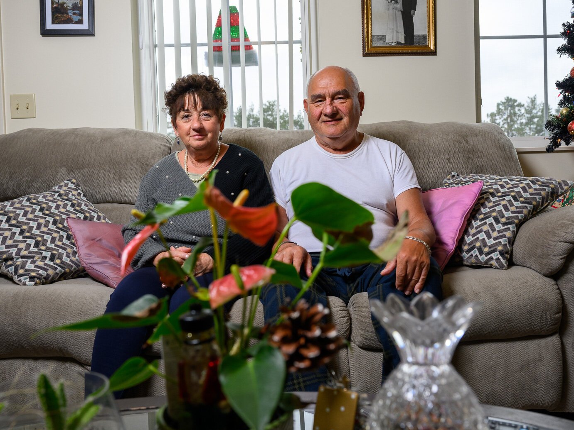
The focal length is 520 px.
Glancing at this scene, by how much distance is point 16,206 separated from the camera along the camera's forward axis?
1900 mm

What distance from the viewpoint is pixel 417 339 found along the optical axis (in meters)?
0.52

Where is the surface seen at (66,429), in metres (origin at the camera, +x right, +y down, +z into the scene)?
(-0.20, 0.19, 0.46)

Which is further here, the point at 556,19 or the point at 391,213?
the point at 556,19

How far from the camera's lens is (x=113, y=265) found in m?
1.76

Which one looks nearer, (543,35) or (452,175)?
(452,175)

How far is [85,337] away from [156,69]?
5.66 ft

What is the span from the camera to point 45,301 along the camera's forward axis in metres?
1.56

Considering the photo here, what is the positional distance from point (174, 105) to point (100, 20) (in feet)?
3.73

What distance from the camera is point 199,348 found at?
53cm

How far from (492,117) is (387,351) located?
2001mm

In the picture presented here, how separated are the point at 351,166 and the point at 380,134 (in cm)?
42

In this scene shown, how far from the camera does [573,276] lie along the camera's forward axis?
159cm

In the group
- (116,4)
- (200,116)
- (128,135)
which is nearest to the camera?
(200,116)

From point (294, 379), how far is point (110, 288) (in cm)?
85

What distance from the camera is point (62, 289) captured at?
5.28 feet

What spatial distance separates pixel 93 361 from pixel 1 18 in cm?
205

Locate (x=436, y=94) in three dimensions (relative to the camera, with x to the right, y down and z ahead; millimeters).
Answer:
(776, -626, 2686)

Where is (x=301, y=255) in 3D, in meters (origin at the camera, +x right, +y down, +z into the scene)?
(0.04, 0.12, 1.53)

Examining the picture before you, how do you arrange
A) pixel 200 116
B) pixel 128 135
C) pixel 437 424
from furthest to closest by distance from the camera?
pixel 128 135 > pixel 200 116 > pixel 437 424

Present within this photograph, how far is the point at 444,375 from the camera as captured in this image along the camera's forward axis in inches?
20.5

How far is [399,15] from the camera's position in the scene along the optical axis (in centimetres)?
266

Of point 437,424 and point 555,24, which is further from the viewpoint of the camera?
point 555,24
